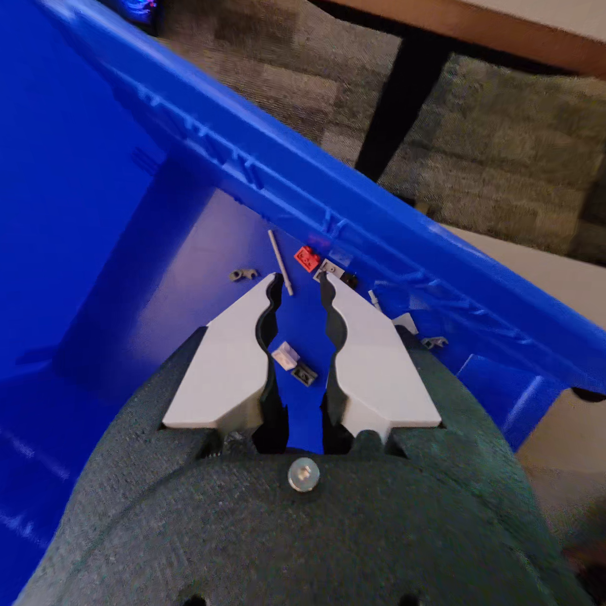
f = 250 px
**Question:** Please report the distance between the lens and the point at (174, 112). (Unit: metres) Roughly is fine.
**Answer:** 0.11m

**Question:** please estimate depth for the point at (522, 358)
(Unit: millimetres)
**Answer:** 130mm

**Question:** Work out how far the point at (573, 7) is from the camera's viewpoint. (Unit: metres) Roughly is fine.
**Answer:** 0.23m

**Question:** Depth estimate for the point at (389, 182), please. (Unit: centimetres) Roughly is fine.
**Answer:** 96cm

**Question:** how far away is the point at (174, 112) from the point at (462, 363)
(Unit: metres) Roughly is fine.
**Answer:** 0.22m

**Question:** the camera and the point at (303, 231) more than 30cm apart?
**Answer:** nope

